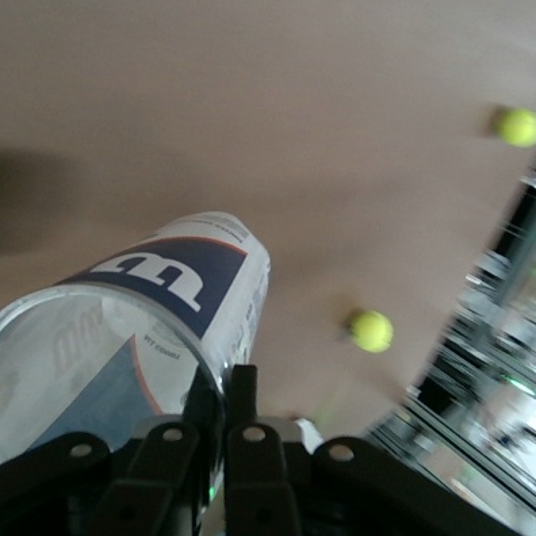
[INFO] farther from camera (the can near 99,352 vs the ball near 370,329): the ball
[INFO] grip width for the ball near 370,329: 3.0 inches
